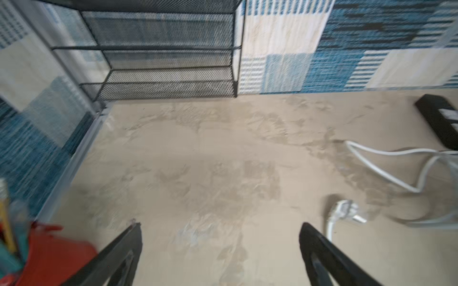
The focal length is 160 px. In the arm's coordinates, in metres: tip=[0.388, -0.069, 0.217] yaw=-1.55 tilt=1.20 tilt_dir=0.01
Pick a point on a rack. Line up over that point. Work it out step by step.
Rack: pixel (164, 44)
Spot straight below the gripper: (221, 267)
Gap right in the picture: about -0.125 m
Gap up in the picture: about 0.362 m
Picture right, in the arm's axes = (cos(yaw), sin(yaw)) = (cos(-1.55), sin(-1.55)) = (0.021, -1.000)
Picture up, in the arm's axes = (-sin(yaw), cos(yaw)) = (1.000, 0.021)
Move = gap right * picture right + gap up * picture up = -0.125 * (0.021, -1.000) + 0.362 * (1.000, 0.021) = (0.359, 0.133) m
Target = tip + move = (0.388, -0.069) + (0.359, 0.133) = (0.747, 0.064) m
Distance to move = sqrt(0.359^2 + 0.133^2) = 0.383 m
Lined up to begin with (within 0.02 m)? 0.383 >= 0.02, so no
